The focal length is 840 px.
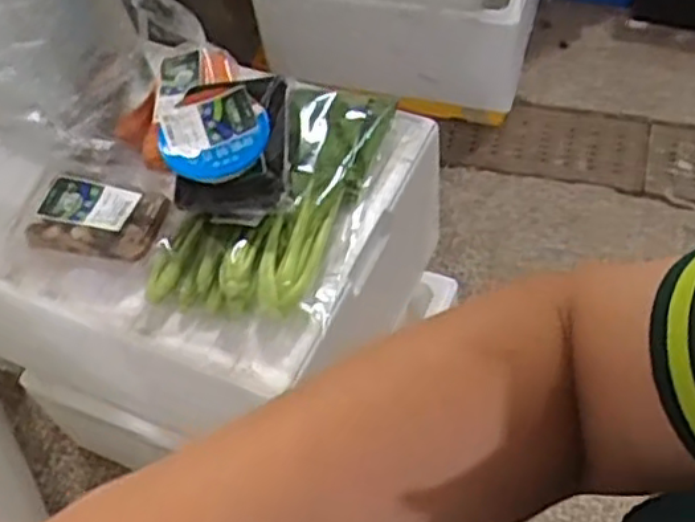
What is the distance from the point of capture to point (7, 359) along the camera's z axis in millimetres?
1135

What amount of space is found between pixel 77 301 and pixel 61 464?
580 millimetres

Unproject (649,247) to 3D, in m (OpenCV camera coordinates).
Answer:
(0.613, -0.028, 1.682)

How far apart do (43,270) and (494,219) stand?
3.217 ft

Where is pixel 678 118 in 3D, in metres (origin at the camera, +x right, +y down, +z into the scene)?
(0.749, -0.322, 1.871)

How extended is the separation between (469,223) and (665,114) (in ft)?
1.955

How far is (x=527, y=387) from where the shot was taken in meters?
0.303

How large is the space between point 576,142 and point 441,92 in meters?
0.347

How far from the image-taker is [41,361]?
1084 mm

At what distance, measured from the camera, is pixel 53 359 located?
3.472 ft

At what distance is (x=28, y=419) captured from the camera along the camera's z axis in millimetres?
1419

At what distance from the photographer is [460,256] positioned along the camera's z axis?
1.616m

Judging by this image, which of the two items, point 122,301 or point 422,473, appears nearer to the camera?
point 422,473

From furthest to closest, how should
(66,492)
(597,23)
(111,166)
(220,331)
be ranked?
(597,23) → (66,492) → (111,166) → (220,331)

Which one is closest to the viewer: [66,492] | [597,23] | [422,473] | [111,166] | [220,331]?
[422,473]

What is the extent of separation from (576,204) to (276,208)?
39.90 inches

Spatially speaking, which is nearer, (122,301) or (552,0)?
(122,301)

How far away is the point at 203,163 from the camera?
2.875 feet

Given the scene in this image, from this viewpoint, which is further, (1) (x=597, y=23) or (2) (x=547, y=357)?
(1) (x=597, y=23)

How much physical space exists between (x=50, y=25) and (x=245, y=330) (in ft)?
1.188

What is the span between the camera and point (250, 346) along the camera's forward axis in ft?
2.784

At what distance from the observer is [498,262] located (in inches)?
64.03

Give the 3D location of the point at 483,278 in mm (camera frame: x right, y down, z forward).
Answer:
(264, 35, 1611)
